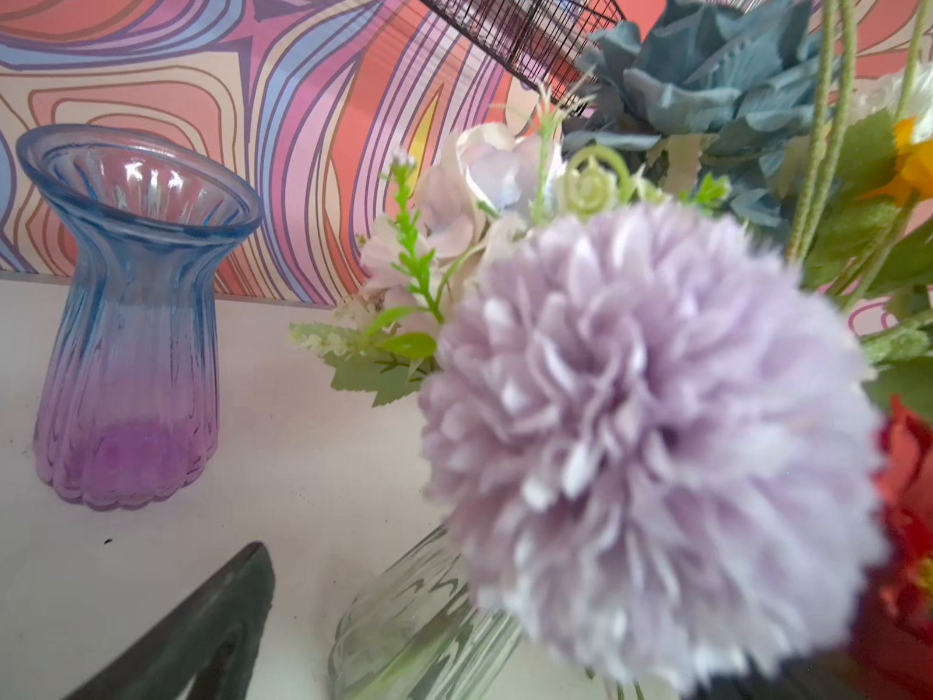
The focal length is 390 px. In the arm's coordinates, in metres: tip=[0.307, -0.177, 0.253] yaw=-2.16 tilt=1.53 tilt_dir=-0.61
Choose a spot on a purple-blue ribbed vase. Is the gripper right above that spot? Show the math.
Purple-blue ribbed vase: pixel (129, 429)
Going straight down, the gripper lands: below the picture
Gap right in the picture ≈ -0.147 m
Gap up in the picture ≈ 0.136 m
Picture right, in the arm's axes = (cos(yaw), sin(yaw)) = (cos(-2.16), sin(-2.16)) = (-0.556, -0.831)
Picture up, in the arm's axes = (-sin(yaw), cos(yaw)) = (0.831, -0.556)
Move = gap right · picture right + gap up · picture up = -0.147 · (-0.556, -0.831) + 0.136 · (0.831, -0.556) = (0.195, 0.047) m
New position = tip + move = (0.307, -0.177) + (0.195, 0.047) = (0.502, -0.130) m
Distance to move = √(0.195² + 0.047²) = 0.201 m
Lined up (within 0.02 m)? 0.201 ≥ 0.02, so no
